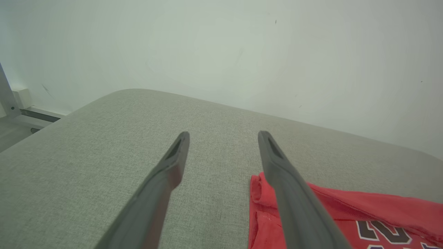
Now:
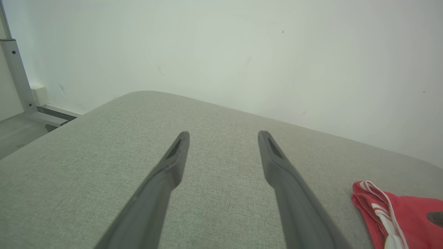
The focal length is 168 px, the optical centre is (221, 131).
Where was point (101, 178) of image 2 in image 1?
[76, 190]
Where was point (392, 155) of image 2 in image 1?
[391, 148]
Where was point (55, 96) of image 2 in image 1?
[39, 98]
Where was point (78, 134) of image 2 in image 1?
[53, 140]
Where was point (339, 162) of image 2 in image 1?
[338, 158]
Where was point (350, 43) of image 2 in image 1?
[346, 32]
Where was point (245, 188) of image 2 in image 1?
[238, 194]
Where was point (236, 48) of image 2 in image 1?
[227, 40]
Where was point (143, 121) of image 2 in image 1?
[126, 123]
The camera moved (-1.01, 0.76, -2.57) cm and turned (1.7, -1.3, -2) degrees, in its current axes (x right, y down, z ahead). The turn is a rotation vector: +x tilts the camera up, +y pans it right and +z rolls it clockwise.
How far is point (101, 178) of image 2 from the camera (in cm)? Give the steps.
In image 1: (76, 190)
Lens distortion: too large to triangulate
Depth by eye ≈ 21.8 cm
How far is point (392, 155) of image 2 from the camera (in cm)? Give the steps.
In image 1: (391, 148)
Lens distortion: too large to triangulate
Depth by eye ≈ 46.4 cm
